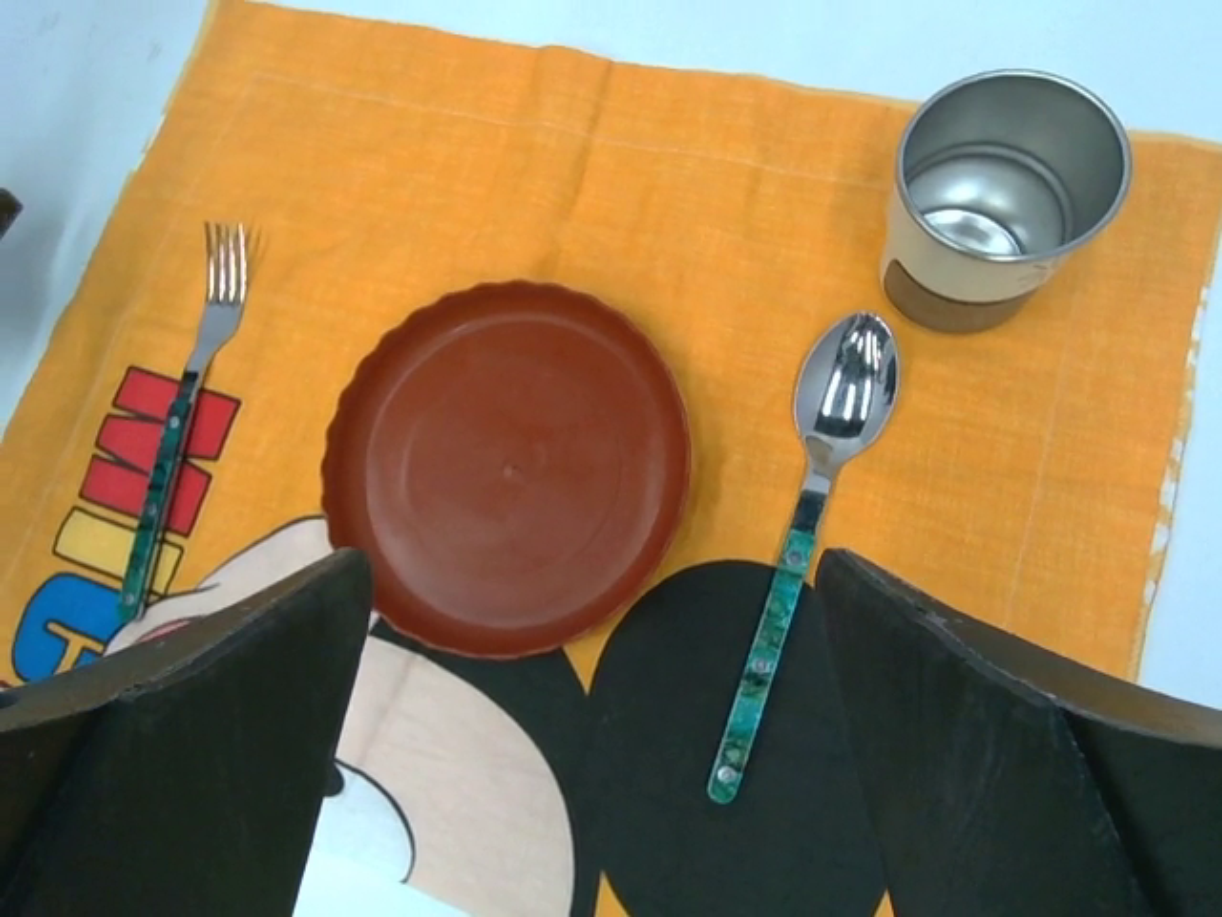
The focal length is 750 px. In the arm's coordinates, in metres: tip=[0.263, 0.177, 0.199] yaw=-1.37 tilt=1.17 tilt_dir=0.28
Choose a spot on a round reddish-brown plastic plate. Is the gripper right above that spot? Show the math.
Round reddish-brown plastic plate: pixel (506, 467)
Going straight down, the gripper lands at: (677, 631)
Gap right in the picture ≈ -0.078 m
Gap up in the picture ≈ 0.077 m
Picture right, in the arm's axes = (cos(yaw), sin(yaw)) = (cos(-1.37), sin(-1.37)) = (0.199, -0.980)
Picture up, in the arm's axes = (-sin(yaw), cos(yaw)) = (0.980, 0.199)
Move = gap right * picture right + gap up * picture up = -0.078 * (0.199, -0.980) + 0.077 * (0.980, 0.199) = (0.060, 0.092) m
New position = tip + move = (0.263, 0.177) + (0.060, 0.092) = (0.323, 0.269) m
Length of the move = sqrt(0.060^2 + 0.092^2) = 0.110 m
Lined up (within 0.02 m)? 0.110 >= 0.02, so no
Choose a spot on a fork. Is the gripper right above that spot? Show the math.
Fork: pixel (226, 239)
Going straight down, the gripper lands at: (677, 631)
Gap right in the picture ≈ -0.248 m
Gap up in the picture ≈ 0.218 m
Picture right, in the arm's axes = (cos(yaw), sin(yaw)) = (cos(-1.37), sin(-1.37)) = (0.199, -0.980)
Picture up, in the arm's axes = (-sin(yaw), cos(yaw)) = (0.980, 0.199)
Move = gap right * picture right + gap up * picture up = -0.248 * (0.199, -0.980) + 0.218 * (0.980, 0.199) = (0.164, 0.286) m
New position = tip + move = (0.263, 0.177) + (0.164, 0.286) = (0.427, 0.463) m
Length of the move = sqrt(0.164^2 + 0.286^2) = 0.330 m
Lined up (within 0.02 m)? 0.330 >= 0.02, so no
